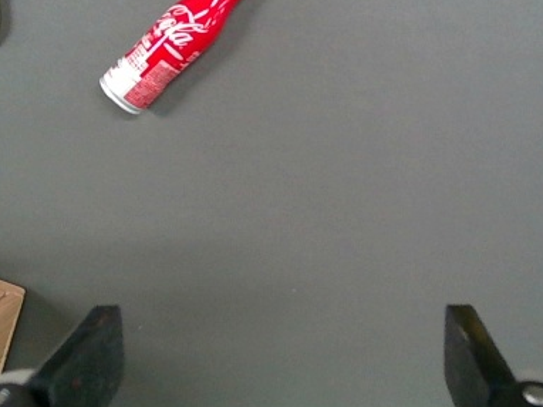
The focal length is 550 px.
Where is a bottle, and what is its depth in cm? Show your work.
Pixel: (184, 33)
Edge pixels: (163, 15), (200, 53)
Span in pixels = √((200 - 163)² + (53 - 15)²) = 53 px
True span ≈ 5.0 cm
Depth = focal length × true span / span in pixels = 550 × 5.0 / 53 = 51.9 cm
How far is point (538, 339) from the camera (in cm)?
62.4
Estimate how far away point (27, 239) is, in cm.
60.6
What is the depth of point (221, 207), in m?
0.602
